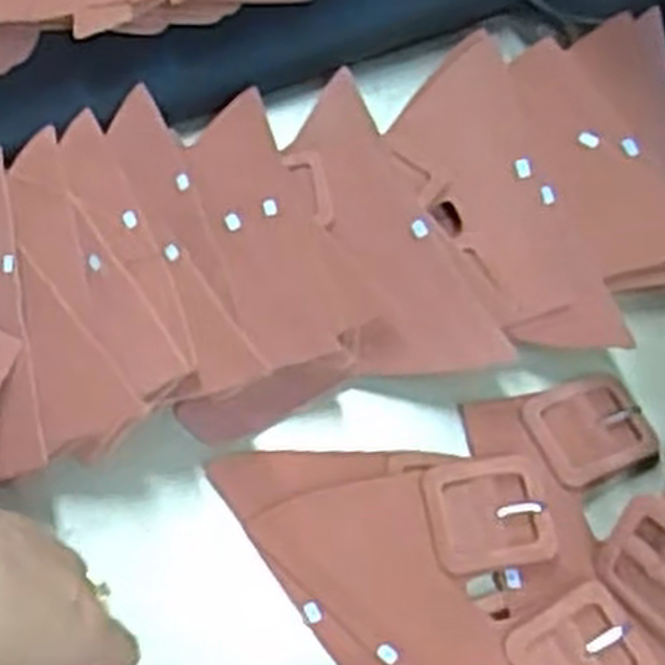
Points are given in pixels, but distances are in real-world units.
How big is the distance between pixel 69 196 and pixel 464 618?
25.5 centimetres

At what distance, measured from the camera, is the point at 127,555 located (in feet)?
1.69

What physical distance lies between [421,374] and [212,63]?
19.2 centimetres

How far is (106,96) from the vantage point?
552 mm

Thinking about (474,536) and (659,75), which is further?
(659,75)

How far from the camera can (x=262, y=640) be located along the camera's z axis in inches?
19.81

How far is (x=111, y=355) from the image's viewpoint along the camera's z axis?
49.0 cm

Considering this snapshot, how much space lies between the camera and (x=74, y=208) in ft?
1.68

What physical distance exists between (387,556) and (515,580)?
55 millimetres

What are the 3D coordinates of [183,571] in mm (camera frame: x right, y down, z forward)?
(-67, 106, 512)

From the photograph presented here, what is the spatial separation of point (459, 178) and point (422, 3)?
108 mm

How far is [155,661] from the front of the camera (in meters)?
0.50

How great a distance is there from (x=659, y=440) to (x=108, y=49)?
330mm

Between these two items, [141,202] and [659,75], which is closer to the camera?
[141,202]

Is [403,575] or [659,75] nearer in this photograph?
[403,575]

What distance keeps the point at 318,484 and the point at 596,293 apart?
0.15 metres

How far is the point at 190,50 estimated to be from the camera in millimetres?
579

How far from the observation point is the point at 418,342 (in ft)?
1.71

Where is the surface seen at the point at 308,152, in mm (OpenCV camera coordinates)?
(-12, -91, 567)

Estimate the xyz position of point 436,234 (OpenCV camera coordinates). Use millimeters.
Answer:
(49, -47, 543)

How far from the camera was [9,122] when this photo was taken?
0.55 m
